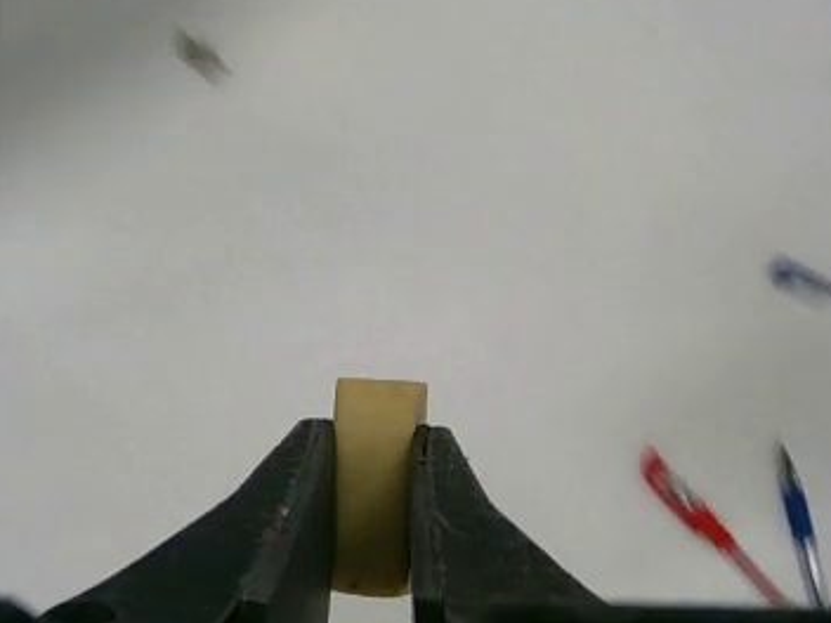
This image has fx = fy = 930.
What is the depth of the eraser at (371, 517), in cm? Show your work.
Actual size: about 3.2 cm
Opposite edges: (365, 596), (383, 380)
Size in pixels = sqrt((383 - 365)^2 + (596 - 380)^2) = 217 px
Distance = focal length * actual size / size in pixels = 930 * 3.2 / 217 = 13.7 cm
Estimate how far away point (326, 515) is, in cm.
13.1
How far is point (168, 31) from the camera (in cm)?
36.1
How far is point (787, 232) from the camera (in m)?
0.48
